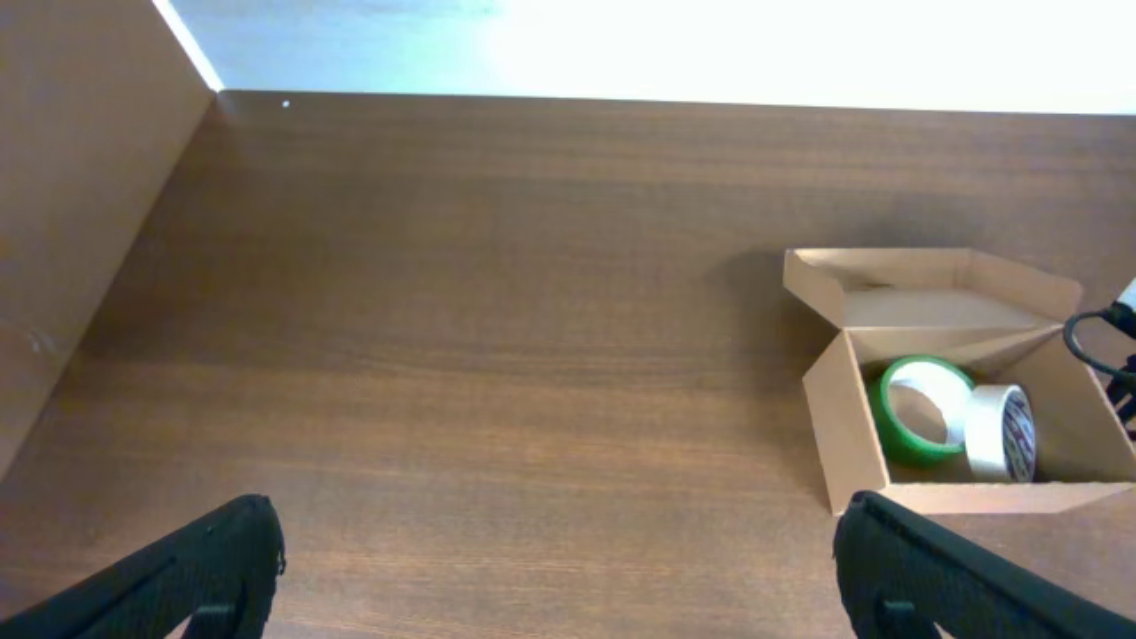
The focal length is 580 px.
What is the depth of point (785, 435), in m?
0.541
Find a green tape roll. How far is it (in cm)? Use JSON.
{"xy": [925, 373], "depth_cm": 52.2}
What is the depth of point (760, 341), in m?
0.592
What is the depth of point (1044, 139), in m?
0.731
